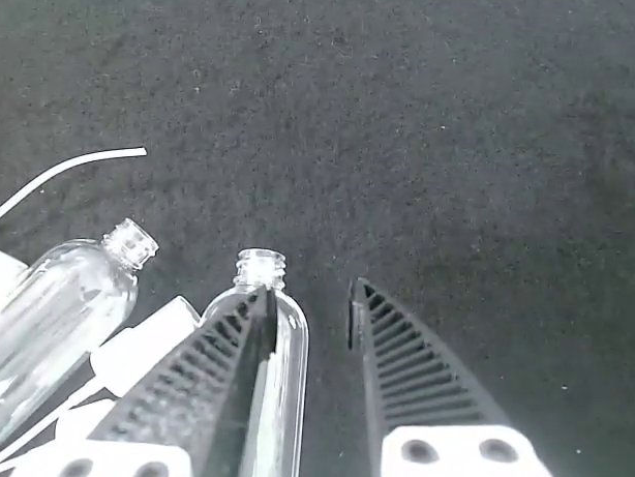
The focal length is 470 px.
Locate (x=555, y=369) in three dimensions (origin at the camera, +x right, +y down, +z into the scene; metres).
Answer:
(0.092, 0.050, 0.184)

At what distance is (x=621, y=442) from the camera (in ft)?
0.574

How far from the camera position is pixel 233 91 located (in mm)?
235

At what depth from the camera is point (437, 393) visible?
93 millimetres

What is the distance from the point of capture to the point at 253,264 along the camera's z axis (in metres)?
0.180

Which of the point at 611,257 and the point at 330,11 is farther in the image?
the point at 330,11

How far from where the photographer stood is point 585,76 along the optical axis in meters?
0.218

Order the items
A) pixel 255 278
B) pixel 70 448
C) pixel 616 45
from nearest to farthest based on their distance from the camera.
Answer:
pixel 70 448, pixel 255 278, pixel 616 45

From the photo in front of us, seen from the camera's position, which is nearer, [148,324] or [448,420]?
[448,420]

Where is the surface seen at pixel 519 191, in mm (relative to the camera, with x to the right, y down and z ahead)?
(87, -20, 205)

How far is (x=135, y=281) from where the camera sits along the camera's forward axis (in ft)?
0.666

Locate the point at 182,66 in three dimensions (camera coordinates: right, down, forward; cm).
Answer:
(-7.0, -9.0, 24.3)

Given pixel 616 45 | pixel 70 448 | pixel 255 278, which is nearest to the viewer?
pixel 70 448

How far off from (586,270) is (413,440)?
5.82 inches

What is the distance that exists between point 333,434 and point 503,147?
142 millimetres

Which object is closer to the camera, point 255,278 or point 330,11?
point 255,278

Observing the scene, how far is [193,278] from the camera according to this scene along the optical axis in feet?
0.682

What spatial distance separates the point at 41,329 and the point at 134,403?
0.126 metres

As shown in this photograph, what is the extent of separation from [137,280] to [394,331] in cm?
13.4

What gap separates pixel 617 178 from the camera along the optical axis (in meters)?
0.203

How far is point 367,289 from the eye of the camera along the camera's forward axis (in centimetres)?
13.3

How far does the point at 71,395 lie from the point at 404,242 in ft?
0.511

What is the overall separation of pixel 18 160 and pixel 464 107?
223 millimetres
